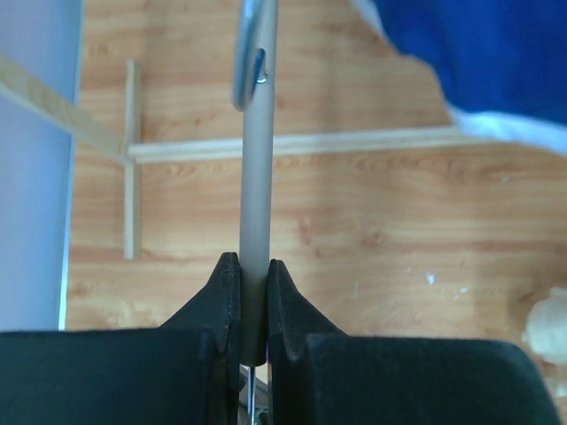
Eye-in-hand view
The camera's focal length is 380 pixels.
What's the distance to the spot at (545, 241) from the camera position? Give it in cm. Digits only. 49.1
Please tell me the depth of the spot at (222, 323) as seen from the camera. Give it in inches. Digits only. 3.2
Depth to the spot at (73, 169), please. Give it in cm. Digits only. 51.9
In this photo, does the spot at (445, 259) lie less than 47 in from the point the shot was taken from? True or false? true
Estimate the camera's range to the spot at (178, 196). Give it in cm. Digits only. 51.0
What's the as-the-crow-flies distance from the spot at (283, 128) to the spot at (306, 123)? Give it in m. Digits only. 0.033
